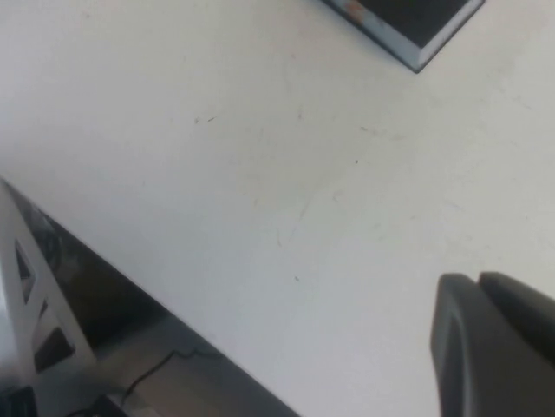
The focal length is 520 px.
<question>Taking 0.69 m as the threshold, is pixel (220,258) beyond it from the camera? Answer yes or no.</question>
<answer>No</answer>
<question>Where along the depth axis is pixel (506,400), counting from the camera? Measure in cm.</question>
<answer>Its depth is about 6.7 cm.</answer>
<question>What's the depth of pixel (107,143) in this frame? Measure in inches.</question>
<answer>It's about 16.5 in away.</answer>
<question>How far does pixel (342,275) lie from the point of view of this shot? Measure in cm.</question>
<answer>Estimated at 36.0 cm.</answer>
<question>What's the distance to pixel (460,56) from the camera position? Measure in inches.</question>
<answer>Depth: 14.4 in.</answer>
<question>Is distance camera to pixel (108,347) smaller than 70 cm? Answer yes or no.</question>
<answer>Yes</answer>
